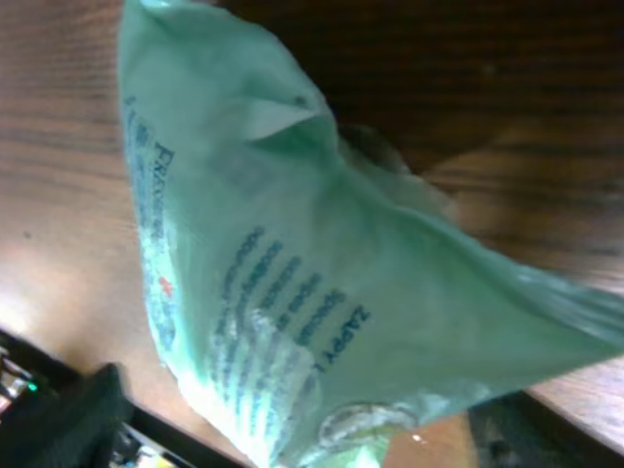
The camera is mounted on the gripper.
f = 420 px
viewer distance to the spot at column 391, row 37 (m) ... 0.063
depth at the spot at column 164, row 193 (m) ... 0.061
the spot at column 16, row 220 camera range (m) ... 0.211
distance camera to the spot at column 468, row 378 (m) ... 0.050
